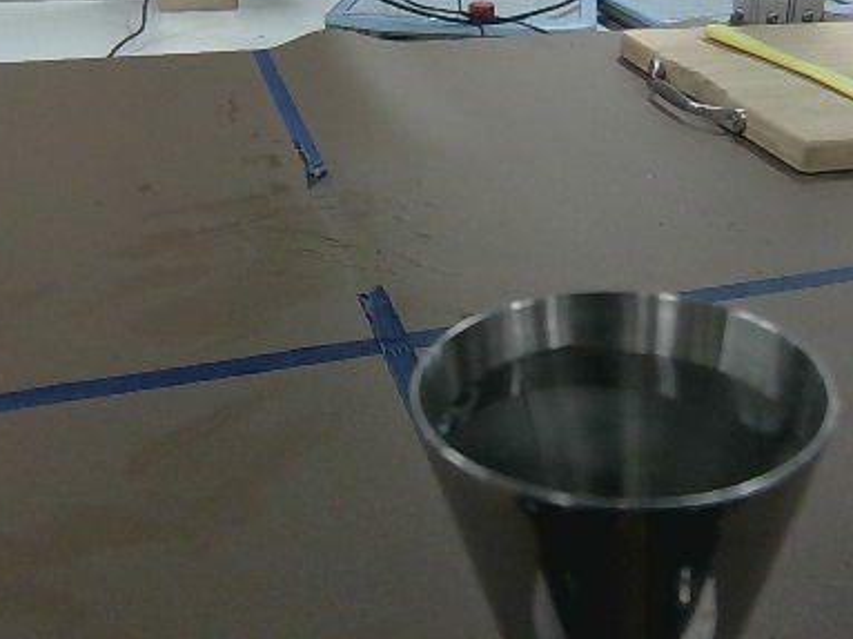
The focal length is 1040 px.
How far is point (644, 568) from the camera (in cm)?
14.2
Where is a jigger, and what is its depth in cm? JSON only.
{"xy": [626, 444], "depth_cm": 18.6}
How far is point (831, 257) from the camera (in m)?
0.432
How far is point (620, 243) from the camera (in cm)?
43.6
